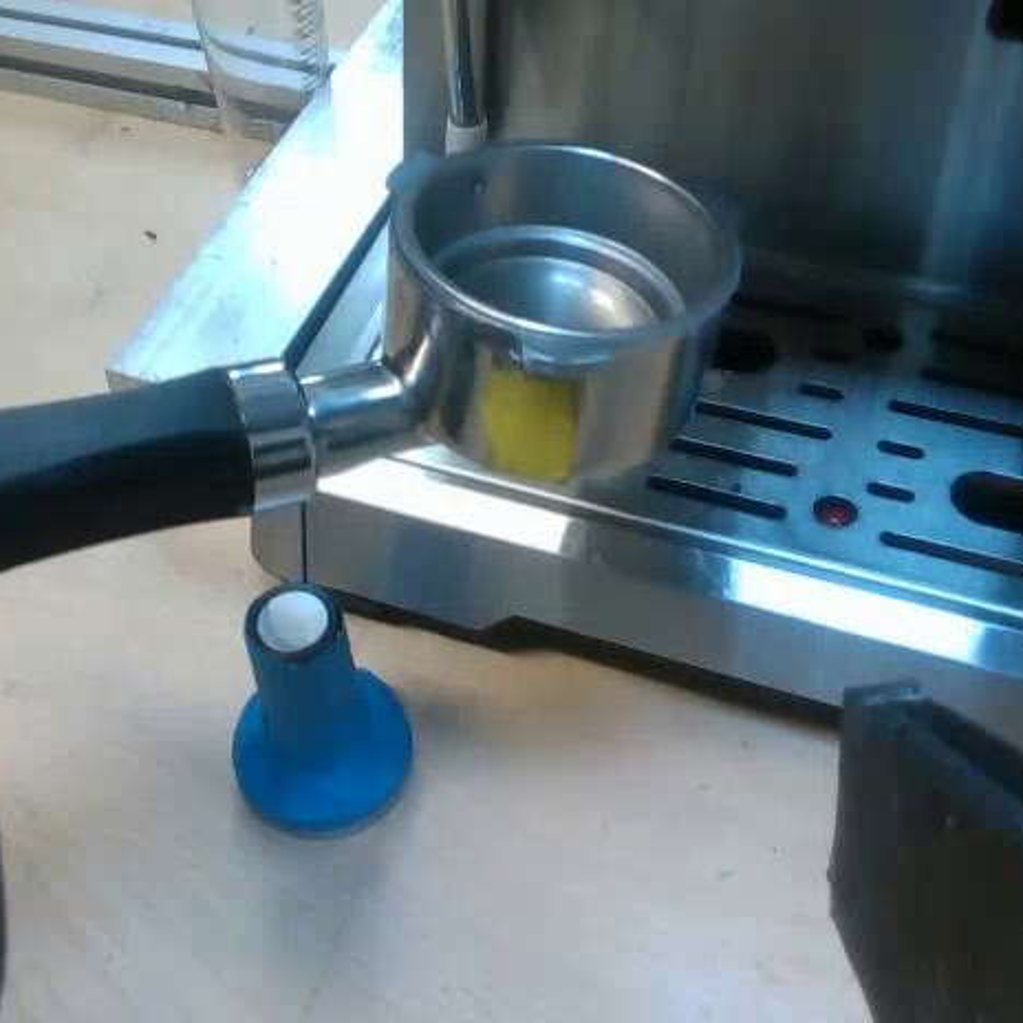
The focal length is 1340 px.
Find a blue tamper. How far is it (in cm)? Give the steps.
Pixel: (318, 726)
Edges: (243, 709), (406, 709)
Apparent span = 406 - 243 = 163 px
Physical span ≈ 4.6 cm
Depth = focal length · physical span / apparent span = 1340 · 4.6 / 163 = 37.8 cm
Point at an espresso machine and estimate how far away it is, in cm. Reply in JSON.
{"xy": [898, 120], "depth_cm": 37.0}
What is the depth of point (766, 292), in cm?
40.9
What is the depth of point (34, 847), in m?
0.37
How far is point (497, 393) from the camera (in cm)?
22.0
